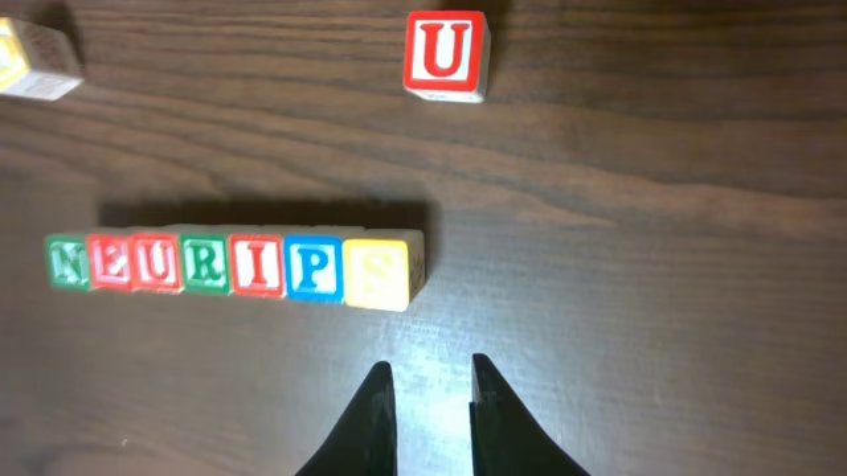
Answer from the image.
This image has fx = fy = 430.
[request] The block near (447, 35) is the target. How far do I shift sideways and vertically to align? Answer in a sentence.
[reply] Before approaching the block near (447, 35), the arm must first move 1.0 cm to the right and 7.3 cm up.
[request] the depth at the yellow cube near (384, 255)? Answer in a sentence.
[reply] The distance between the lens and the yellow cube near (384, 255) is 18.7 cm.
[request] does the gripper need to shift right to line up with the red-edged cube near (154, 246)
(Y/N)
[reply] N
[request] My fingers vs the yellow cube near (384, 255): how far apart, left to right? Answer in a sentence.
[reply] To line the gripper up with the yellow cube near (384, 255), it needs to move 1.6 cm to the left.
[request] Would a 23 cm advance of the TCP along its approach vector fall short of the block near (447, 35)? (Y/N)
[reply] N
[request] how far forward along the tool axis is the red-edged cube near (154, 246) relative to the finger tips
Answer in a sentence.
[reply] Looking down the gripper's axis, the fingertips are behind the red-edged cube near (154, 246) by 12.4 cm.
